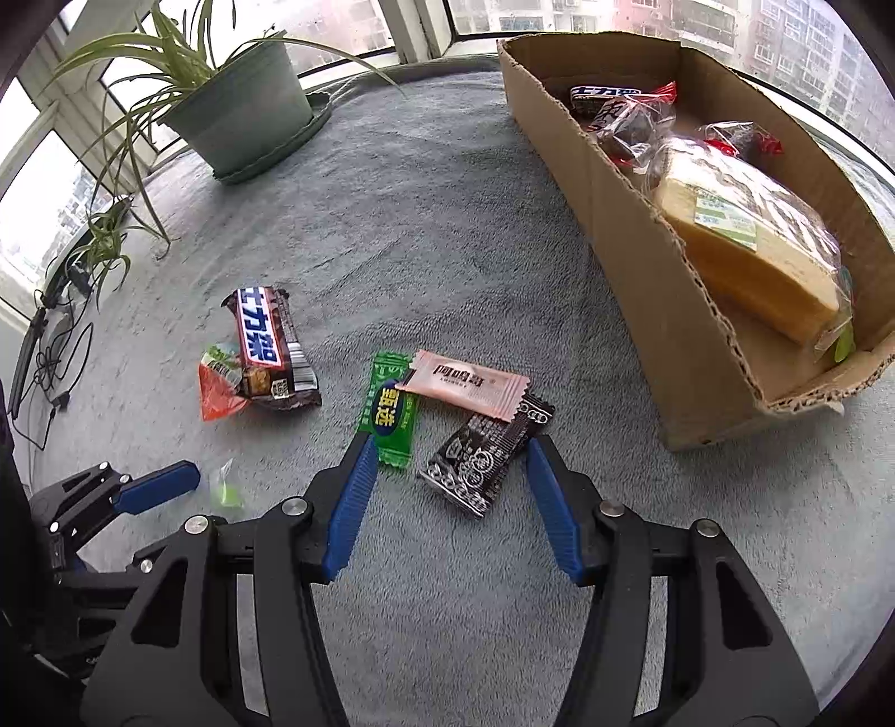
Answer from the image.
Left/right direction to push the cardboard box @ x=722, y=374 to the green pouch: left.
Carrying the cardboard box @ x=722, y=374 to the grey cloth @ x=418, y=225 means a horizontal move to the left in the frame.
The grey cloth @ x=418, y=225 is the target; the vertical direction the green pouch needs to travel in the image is up.
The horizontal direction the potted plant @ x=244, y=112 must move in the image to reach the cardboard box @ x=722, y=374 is right.
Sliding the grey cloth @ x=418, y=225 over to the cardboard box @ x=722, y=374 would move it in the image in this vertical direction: down.
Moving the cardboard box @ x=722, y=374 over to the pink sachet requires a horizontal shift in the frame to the left.
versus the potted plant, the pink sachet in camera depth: closer
